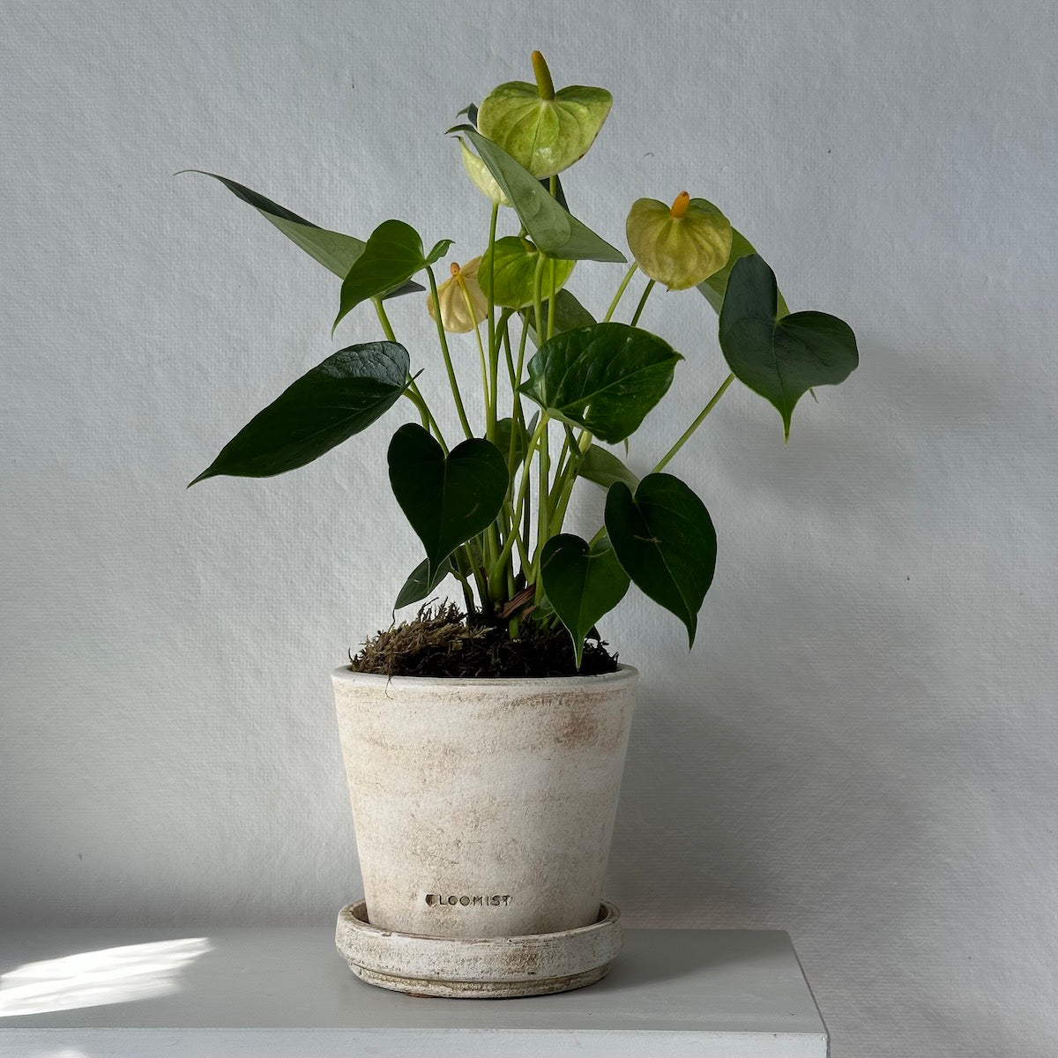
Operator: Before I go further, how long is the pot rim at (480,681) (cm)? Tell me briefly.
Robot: Somewhere around 14.0 centimetres.
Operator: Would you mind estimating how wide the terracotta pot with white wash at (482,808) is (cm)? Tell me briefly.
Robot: About 14.3 centimetres.
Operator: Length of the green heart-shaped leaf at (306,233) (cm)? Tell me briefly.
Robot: That's around 12.0 centimetres.
